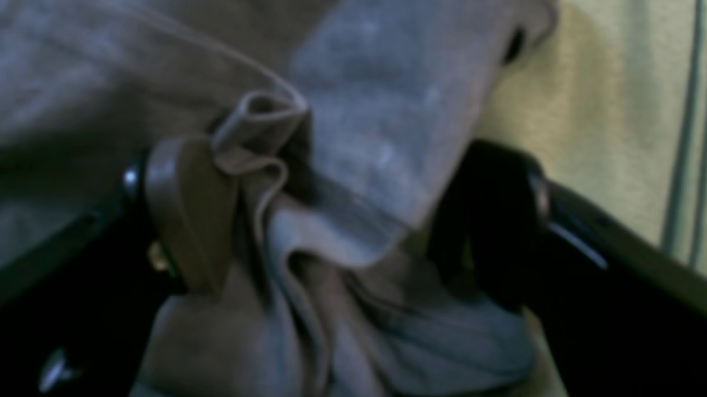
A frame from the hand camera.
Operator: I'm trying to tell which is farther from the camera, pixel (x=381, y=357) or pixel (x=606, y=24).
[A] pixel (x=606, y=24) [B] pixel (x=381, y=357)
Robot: A
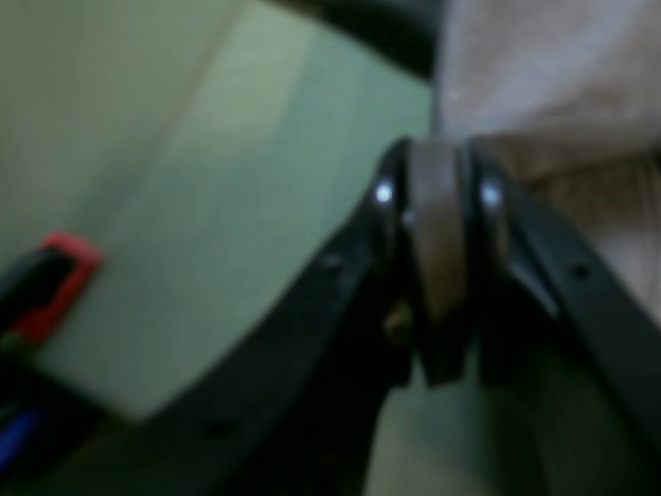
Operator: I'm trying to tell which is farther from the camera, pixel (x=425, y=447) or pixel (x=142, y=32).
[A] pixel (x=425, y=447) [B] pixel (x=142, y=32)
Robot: B
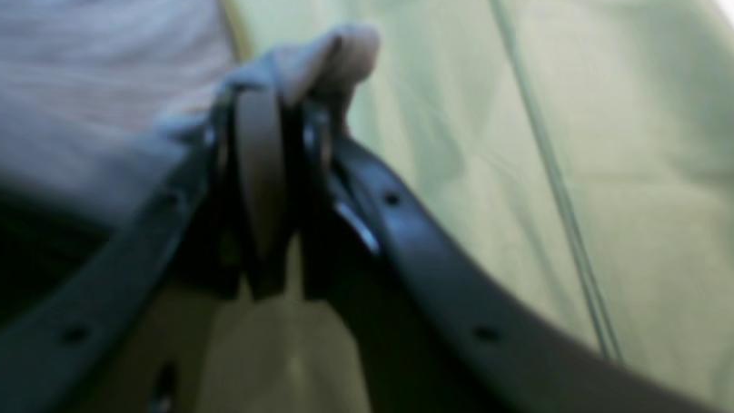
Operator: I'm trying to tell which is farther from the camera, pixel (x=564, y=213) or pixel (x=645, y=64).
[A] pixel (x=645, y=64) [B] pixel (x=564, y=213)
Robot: A
